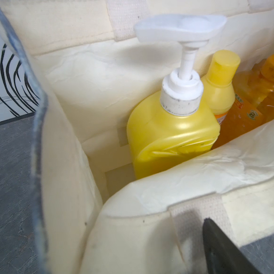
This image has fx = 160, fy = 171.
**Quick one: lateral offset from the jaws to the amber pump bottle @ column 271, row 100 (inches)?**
6 inches to the right

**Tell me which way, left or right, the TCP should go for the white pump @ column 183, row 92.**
right

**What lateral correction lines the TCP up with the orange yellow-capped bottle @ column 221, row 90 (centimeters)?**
8 centimeters to the right

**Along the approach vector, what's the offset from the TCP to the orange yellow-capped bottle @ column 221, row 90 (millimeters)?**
117 millimeters

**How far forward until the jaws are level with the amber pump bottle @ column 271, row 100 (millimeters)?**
153 millimeters

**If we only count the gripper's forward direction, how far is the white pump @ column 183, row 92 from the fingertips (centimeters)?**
6 centimeters

